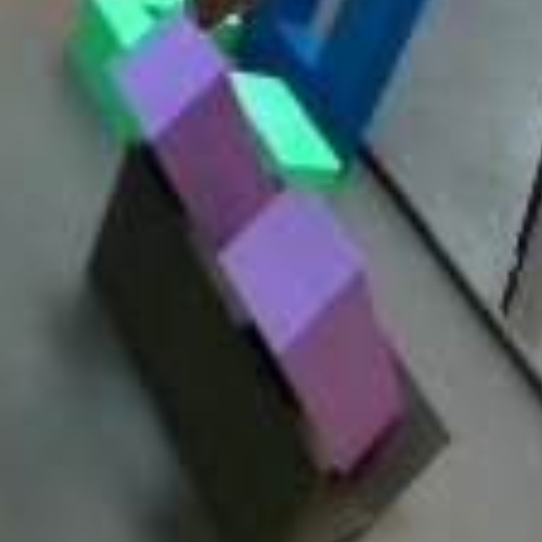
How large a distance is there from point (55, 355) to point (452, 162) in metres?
0.29

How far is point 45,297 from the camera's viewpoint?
0.28 metres

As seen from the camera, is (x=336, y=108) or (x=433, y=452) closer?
(x=433, y=452)

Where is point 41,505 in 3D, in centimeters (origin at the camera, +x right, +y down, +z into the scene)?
(-6.7, 5.2, 22.7)

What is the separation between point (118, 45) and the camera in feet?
1.19

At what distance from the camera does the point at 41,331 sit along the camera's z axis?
269 mm

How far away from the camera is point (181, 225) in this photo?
25.7 cm

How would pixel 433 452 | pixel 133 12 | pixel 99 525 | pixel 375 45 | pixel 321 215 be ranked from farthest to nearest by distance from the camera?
pixel 375 45
pixel 133 12
pixel 433 452
pixel 99 525
pixel 321 215

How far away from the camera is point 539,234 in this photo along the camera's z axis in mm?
113

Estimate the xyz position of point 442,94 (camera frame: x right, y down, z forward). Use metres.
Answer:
(0.113, -0.087, 0.493)

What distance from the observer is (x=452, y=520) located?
31.5 cm

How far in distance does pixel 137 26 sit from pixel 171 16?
5.40 inches

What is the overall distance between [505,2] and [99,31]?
0.933 ft

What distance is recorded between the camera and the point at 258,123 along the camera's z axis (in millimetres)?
379

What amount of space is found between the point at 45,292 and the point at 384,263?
0.20 meters

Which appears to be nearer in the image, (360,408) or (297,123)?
(360,408)

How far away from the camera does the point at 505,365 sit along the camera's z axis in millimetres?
420

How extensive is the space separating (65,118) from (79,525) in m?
0.17

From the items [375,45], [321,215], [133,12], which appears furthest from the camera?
[375,45]

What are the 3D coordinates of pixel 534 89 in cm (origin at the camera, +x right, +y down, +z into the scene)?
(17.1, -8.8, 48.0)

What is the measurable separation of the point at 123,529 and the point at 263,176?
0.344ft

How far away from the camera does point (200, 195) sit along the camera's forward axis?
0.26m

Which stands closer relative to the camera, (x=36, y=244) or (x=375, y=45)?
(x=36, y=244)
